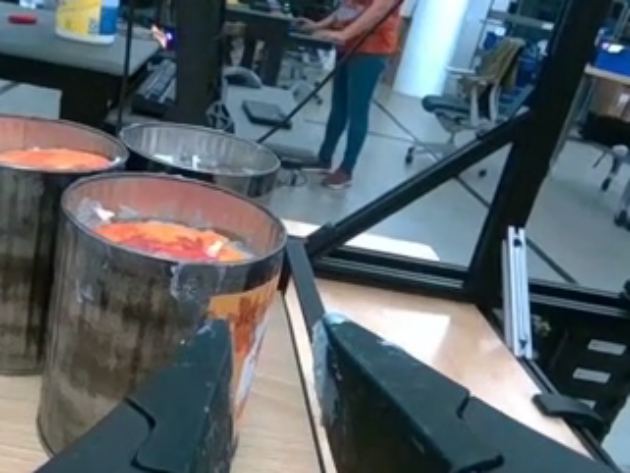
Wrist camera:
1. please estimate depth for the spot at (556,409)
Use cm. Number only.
62.0
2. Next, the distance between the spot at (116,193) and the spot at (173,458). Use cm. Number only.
17.5
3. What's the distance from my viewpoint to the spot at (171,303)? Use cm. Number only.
17.5
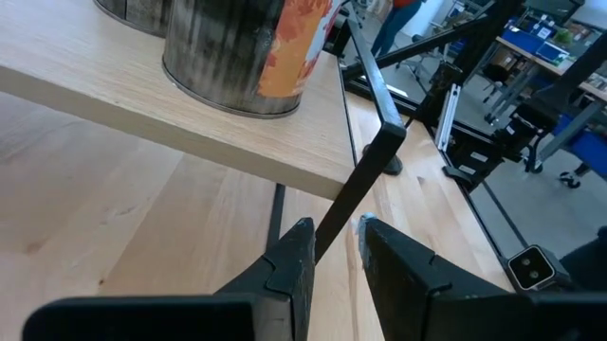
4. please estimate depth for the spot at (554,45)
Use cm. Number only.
365.7
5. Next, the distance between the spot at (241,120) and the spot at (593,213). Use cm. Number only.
459.1
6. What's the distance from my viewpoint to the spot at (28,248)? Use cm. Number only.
20.0
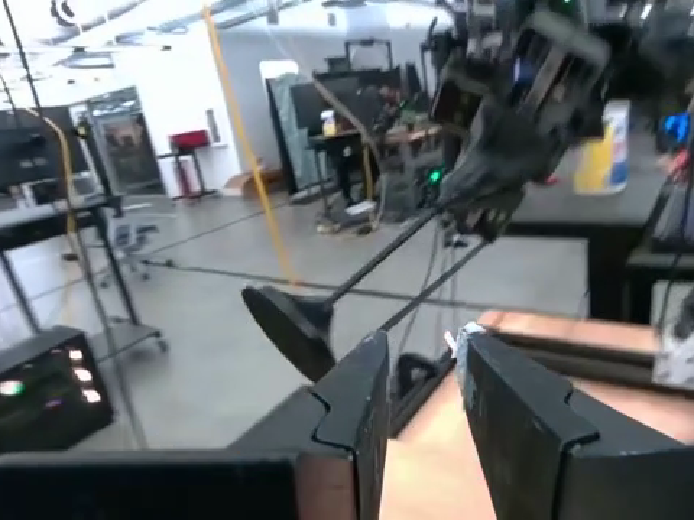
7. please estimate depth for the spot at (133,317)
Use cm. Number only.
312.2
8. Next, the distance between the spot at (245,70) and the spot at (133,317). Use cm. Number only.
392.5
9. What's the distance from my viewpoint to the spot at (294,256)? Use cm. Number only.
439.2
